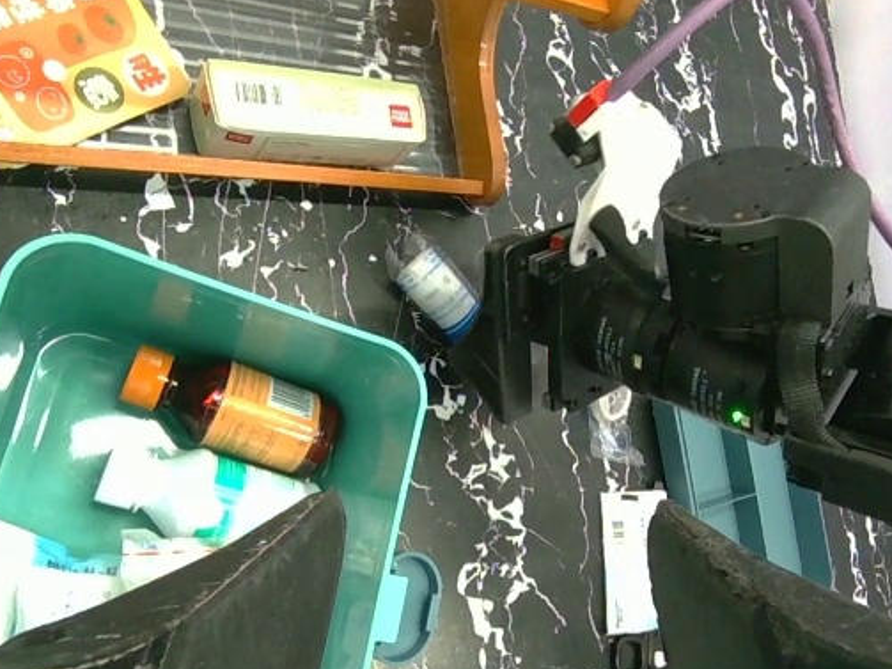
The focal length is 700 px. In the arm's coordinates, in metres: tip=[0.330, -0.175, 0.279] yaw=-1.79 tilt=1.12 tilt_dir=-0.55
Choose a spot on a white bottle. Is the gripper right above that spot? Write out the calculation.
White bottle: at (206, 495)
Where the gripper would land: (221, 519)
Gap right in the image ≈ -0.017 m
Gap up in the image ≈ 0.009 m
Image right, in the arm's axes = (cos(yaw), sin(yaw)) = (cos(-1.79), sin(-1.79)) = (-0.217, -0.976)
Image up, in the arm's axes = (-sin(yaw), cos(yaw)) = (0.976, -0.217)
Move = gap right × image right + gap up × image up = -0.017 × (-0.217, -0.976) + 0.009 × (0.976, -0.217) = (0.012, 0.015) m
Goal = tip + move = (0.330, -0.175) + (0.012, 0.015) = (0.342, -0.160) m
Length of the move = √(0.012² + 0.015²) = 0.019 m
Lined up (within 0.02 m)? 0.019 < 0.02, so yes
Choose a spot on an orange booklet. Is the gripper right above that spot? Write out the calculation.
Orange booklet: at (48, 70)
Where the gripper would land: (221, 519)
Gap right in the image ≈ -0.097 m
Gap up in the image ≈ 0.211 m
Image right, in the arm's axes = (cos(yaw), sin(yaw)) = (cos(-1.79), sin(-1.79)) = (-0.217, -0.976)
Image up, in the arm's axes = (-sin(yaw), cos(yaw)) = (0.976, -0.217)
Move = gap right × image right + gap up × image up = -0.097 × (-0.217, -0.976) + 0.211 × (0.976, -0.217) = (0.227, 0.049) m
Goal = tip + move = (0.330, -0.175) + (0.227, 0.049) = (0.557, -0.126) m
Length of the move = √(0.227² + 0.049²) = 0.232 m
Lined up (within 0.02 m)? 0.232 ≥ 0.02, so no
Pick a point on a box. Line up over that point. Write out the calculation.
Box: at (254, 110)
Where the gripper would land: (221, 519)
Gap right in the image ≈ -0.011 m (as if seen from straight overhead; perspective puts the point's pixel right of the landing spot)
Gap up in the image ≈ 0.197 m
Image right, in the arm's axes = (cos(yaw), sin(yaw)) = (cos(-1.79), sin(-1.79)) = (-0.217, -0.976)
Image up, in the arm's axes = (-sin(yaw), cos(yaw)) = (0.976, -0.217)
Move = gap right × image right + gap up × image up = -0.011 × (-0.217, -0.976) + 0.197 × (0.976, -0.217) = (0.195, -0.032) m
Goal = tip + move = (0.330, -0.175) + (0.195, -0.032) = (0.525, -0.207) m
Length of the move = √(0.195² + (-0.032)²) = 0.198 m
Lined up to begin with (within 0.02 m)? 0.198 ≥ 0.02, so no
